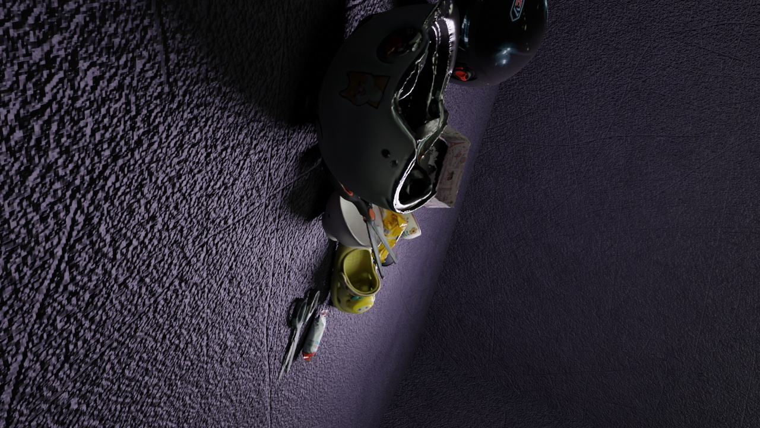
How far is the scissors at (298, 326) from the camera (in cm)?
94.9
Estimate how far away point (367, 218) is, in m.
0.82
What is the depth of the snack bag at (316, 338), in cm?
103.8
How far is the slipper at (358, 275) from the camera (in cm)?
104.6
